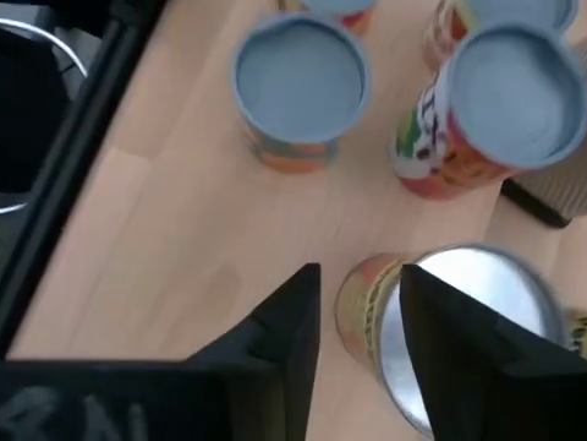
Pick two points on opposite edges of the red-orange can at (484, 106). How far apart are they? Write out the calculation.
True span ≈ 5.9 cm
Edge pixels: (462, 41), (508, 175)
Span in the image = √((508 - 462)² + (175 - 41)²) = 142 px
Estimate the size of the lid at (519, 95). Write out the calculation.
True span ≈ 6.3 cm
Edge pixels: (498, 25), (541, 165)
Span in the image = √((541 - 498)² + (165 - 25)²) = 146 px
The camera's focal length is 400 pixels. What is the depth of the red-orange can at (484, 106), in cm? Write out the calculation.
Distance = focal length × true span / span in the image = 400 × 5.9 / 142 = 16.6 cm
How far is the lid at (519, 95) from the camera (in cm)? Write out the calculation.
Distance = focal length × true span / span in the image = 400 × 6.3 / 146 = 17.3 cm
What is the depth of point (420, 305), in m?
0.086
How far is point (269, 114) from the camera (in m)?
0.181
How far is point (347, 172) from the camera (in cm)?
23.5
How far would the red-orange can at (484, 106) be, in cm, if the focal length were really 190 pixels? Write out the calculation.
Distance = focal length × true span / span in the image = 190 × 5.9 / 142 = 7.9 cm
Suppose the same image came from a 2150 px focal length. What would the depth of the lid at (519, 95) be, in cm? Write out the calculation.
Distance = focal length × true span / span in the image = 2150 × 6.3 / 146 = 92.8 cm
